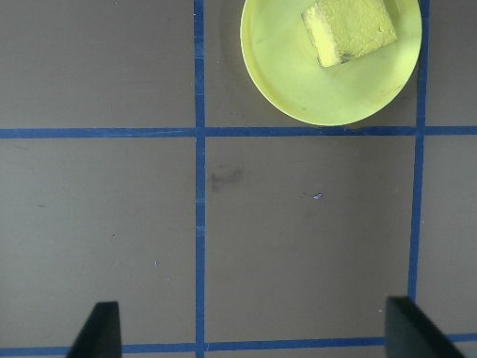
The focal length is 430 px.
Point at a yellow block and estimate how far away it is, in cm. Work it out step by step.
Location: (350, 23)
Edge pixels: (310, 38), (387, 11)
Apparent span = sqrt((387 - 310)**2 + (38 - 11)**2) = 82 px
True span ~ 7.6 cm
Distance = focal length * true span / apparent span = 430 * 7.6 / 82 = 39.9 cm
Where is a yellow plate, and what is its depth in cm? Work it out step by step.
Location: (280, 43)
Edge pixels: (240, 31), (421, 31)
Apparent span = 421 - 240 = 181 px
True span ~ 18.4 cm
Distance = focal length * true span / apparent span = 430 * 18.4 / 181 = 43.7 cm
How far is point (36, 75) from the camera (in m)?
0.441
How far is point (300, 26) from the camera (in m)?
0.447
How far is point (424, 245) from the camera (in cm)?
48.4
